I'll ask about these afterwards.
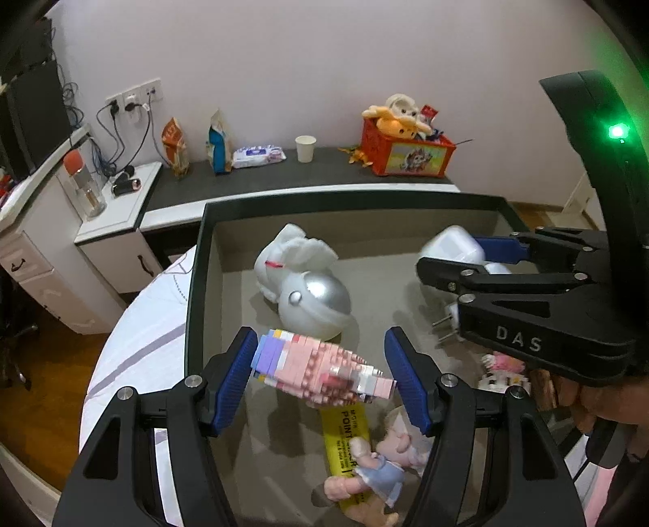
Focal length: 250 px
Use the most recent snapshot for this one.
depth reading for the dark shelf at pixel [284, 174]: 81 centimetres.
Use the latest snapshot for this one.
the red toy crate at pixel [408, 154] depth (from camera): 79 centimetres.
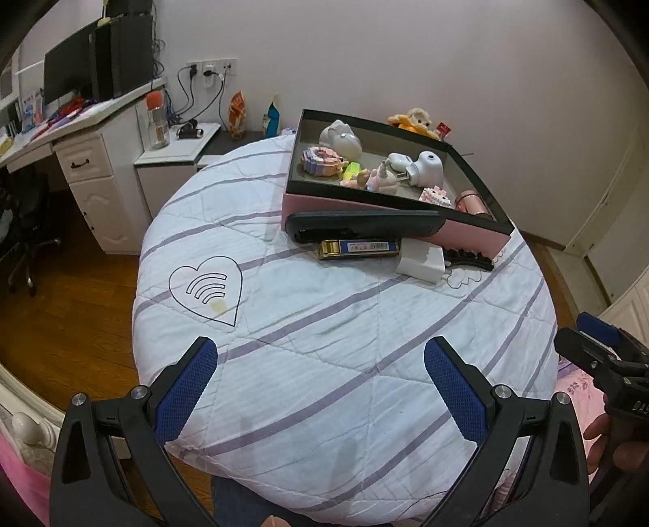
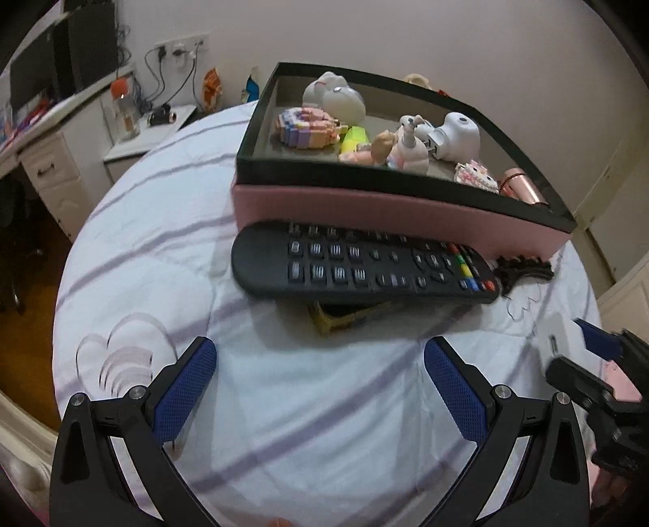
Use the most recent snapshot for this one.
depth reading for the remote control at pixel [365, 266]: 11 centimetres.
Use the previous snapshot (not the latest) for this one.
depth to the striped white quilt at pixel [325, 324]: 19 centimetres.
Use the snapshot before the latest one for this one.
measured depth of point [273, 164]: 32 centimetres.
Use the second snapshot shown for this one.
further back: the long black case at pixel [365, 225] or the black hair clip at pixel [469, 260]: The black hair clip.
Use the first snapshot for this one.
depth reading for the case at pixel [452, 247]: 16 centimetres.
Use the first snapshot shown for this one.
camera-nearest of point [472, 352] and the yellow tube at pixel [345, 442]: The yellow tube at pixel [345, 442].
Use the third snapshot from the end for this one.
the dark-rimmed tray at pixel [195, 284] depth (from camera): 12 centimetres.
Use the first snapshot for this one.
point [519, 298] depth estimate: 7 centimetres.
